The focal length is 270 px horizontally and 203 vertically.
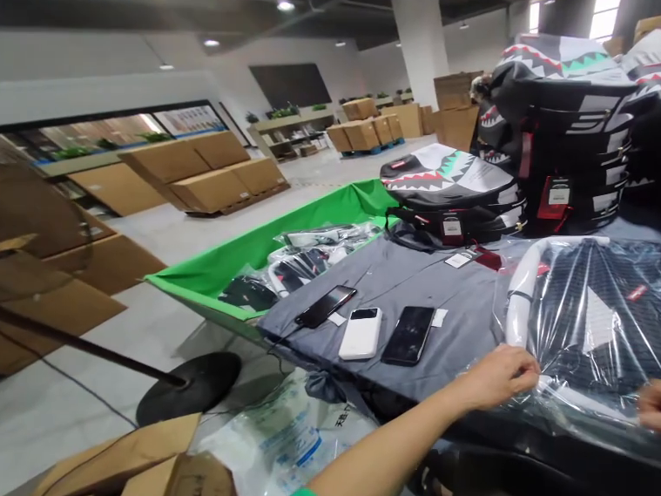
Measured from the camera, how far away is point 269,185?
16.791 feet

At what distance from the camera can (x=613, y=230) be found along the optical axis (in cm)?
58.3

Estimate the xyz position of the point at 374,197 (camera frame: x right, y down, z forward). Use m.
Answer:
(0.419, -0.630, 2.636)

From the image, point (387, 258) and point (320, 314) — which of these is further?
point (387, 258)

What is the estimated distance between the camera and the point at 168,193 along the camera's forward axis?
571.9 cm

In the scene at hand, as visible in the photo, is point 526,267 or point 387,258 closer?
point 526,267

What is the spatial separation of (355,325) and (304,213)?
1.899 metres

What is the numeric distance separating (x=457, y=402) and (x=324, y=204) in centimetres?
237.9

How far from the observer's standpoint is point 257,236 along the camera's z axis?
2.242 m

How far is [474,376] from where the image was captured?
0.282 m

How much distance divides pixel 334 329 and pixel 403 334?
0.580 ft

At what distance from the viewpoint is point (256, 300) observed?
170.0 cm

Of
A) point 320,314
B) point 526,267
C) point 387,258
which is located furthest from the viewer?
point 387,258

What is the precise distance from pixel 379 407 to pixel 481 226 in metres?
0.638

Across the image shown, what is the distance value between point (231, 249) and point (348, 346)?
1680 mm

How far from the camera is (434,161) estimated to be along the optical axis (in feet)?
3.110

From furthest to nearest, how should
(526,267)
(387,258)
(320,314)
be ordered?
(387,258), (320,314), (526,267)

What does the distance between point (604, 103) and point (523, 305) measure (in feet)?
2.075

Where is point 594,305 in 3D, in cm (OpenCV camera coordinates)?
(46.1, 13.8, 36.4)

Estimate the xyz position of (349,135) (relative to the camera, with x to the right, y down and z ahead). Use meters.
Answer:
(0.442, -3.138, 6.088)

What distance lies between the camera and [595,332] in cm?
31.5

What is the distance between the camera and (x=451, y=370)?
1.429ft
